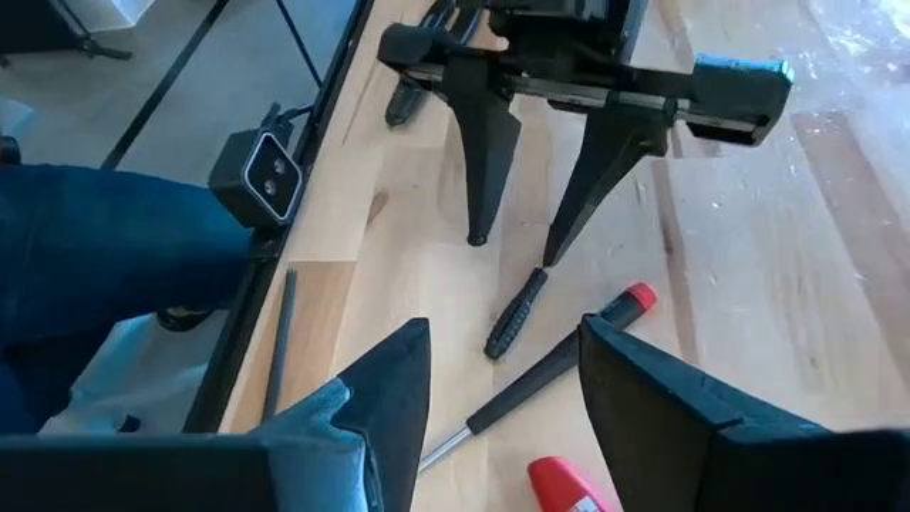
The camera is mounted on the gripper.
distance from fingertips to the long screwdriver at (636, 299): 5.3 inches.
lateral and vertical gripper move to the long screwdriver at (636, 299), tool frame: Right by 2.8 inches, then down by 1.6 inches.
